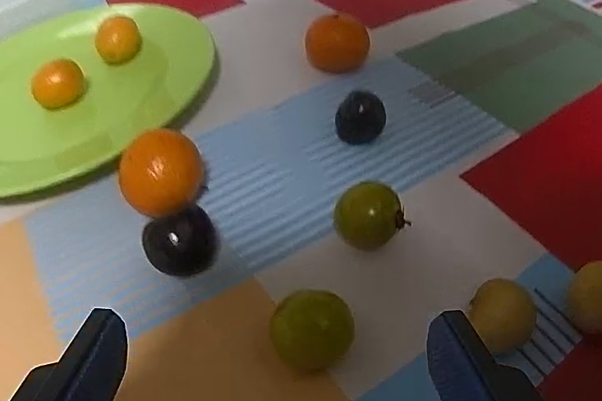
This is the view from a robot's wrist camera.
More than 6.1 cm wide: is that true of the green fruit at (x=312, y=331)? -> Nope.
